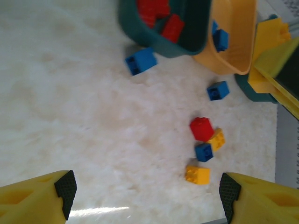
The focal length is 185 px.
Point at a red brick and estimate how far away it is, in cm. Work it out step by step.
Position in the image: (202, 129)
Edges: (196, 117), (207, 141)
Apparent size = sqrt((207 - 196)^2 + (141 - 117)^2) = 26 px
True size: about 5.5 cm
Depth = focal length * true size / apparent size = 185 * 5.5 / 26 = 39.1 cm
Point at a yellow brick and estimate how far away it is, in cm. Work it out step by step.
Position in the image: (197, 174)
Edges: (185, 173), (209, 177)
Apparent size = sqrt((209 - 185)^2 + (177 - 173)^2) = 24 px
True size: about 5.0 cm
Depth = focal length * true size / apparent size = 185 * 5.0 / 24 = 38.5 cm
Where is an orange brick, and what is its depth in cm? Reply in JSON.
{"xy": [217, 139], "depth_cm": 41.8}
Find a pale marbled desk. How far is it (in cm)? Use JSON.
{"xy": [70, 116], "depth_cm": 25.9}
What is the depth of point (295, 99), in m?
0.14
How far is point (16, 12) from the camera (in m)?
0.23
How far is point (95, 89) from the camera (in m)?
0.28
